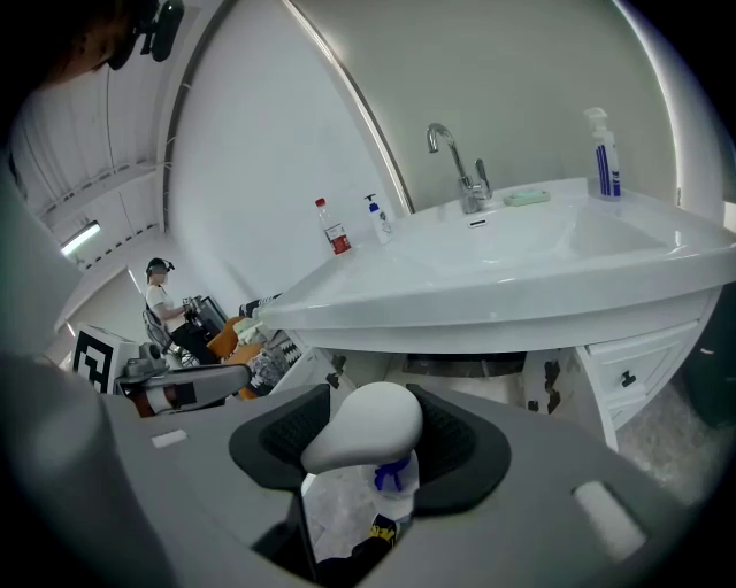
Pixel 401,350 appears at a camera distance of 288 millimetres.
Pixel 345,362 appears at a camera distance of 562 millimetres.
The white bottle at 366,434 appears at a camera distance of 73 millimetres.
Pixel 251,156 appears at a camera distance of 684 millimetres.
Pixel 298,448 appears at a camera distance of 72 millimetres.
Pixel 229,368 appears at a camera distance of 146 millimetres.
